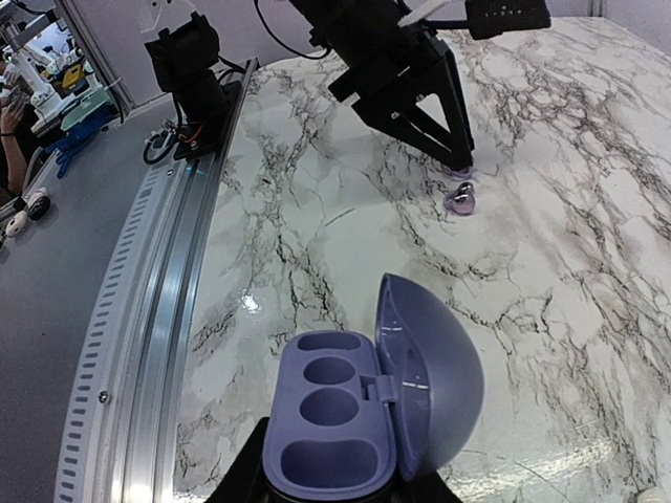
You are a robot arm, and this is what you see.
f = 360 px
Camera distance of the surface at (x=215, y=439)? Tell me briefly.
Looking through the camera, the surface at (x=215, y=439) is about 19.5 centimetres away.
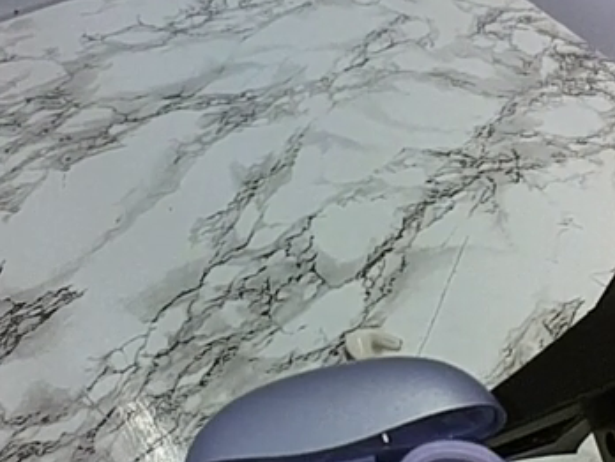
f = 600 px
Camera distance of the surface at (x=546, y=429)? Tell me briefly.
Looking through the camera, the surface at (x=546, y=429) is about 13.4 centimetres away.
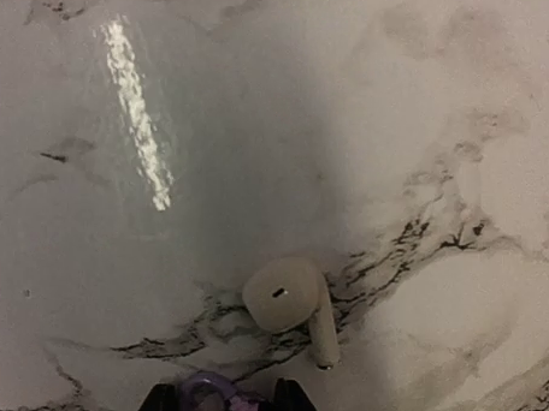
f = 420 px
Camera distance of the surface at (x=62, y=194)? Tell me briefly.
Looking through the camera, the surface at (x=62, y=194) is about 8.7 centimetres away.
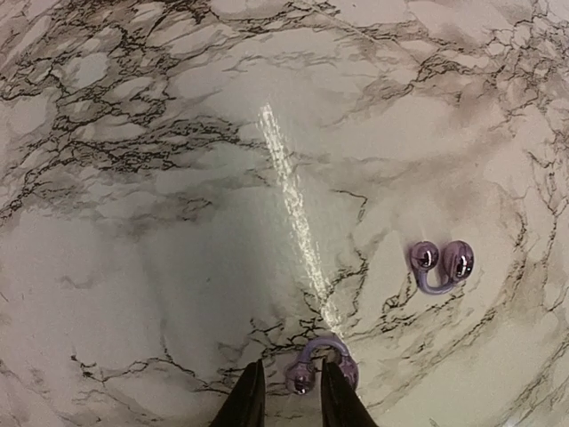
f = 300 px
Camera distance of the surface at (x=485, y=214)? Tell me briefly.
Looking through the camera, the surface at (x=485, y=214) is about 13.3 centimetres away.
